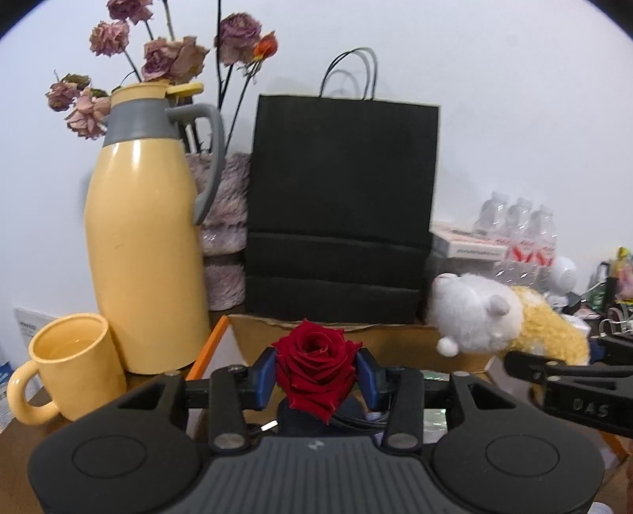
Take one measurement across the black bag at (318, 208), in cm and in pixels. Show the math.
Actual span ≈ 24.9 cm
Edge pixels: (247, 204), (431, 216)
Span in the image = √((431 - 247)² + (216 - 204)²) = 184 px
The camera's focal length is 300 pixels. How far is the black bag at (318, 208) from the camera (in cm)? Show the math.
Depth = focal length · actual span / span in the image = 300 · 24.9 / 184 = 40.6 cm
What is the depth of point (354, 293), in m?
0.415
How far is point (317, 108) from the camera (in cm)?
34.1
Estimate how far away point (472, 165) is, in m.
0.444
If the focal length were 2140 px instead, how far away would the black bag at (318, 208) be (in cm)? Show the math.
Depth = focal length · actual span / span in the image = 2140 · 24.9 / 184 = 289.6 cm
